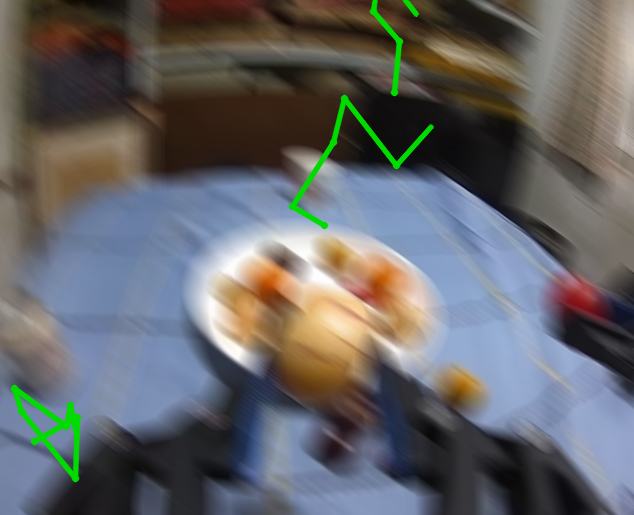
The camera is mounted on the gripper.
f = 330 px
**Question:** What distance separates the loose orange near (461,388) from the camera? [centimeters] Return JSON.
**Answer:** {"answer_cm": 25.0}

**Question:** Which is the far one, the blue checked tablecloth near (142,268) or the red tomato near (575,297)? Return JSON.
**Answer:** {"answer": "blue checked tablecloth"}

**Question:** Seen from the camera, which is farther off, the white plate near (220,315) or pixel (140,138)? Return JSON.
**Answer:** {"answer": "pixel (140,138)"}

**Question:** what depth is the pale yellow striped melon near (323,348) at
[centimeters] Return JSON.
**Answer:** {"answer_cm": 9.4}

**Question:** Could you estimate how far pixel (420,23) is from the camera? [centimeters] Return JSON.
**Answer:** {"answer_cm": 130.7}

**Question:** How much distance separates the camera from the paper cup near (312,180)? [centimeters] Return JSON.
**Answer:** {"answer_cm": 55.2}

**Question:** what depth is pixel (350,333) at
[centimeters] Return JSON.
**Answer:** {"answer_cm": 9.7}

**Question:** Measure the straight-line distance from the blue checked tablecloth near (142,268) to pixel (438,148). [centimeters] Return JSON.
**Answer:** {"answer_cm": 137.4}

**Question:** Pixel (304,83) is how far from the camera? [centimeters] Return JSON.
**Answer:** {"answer_cm": 131.2}

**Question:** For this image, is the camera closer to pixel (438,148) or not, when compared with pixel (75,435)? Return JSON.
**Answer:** {"answer": false}

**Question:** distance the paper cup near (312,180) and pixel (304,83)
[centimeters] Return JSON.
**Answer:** {"answer_cm": 100.1}

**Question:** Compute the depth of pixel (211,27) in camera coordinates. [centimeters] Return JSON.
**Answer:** {"answer_cm": 100.6}

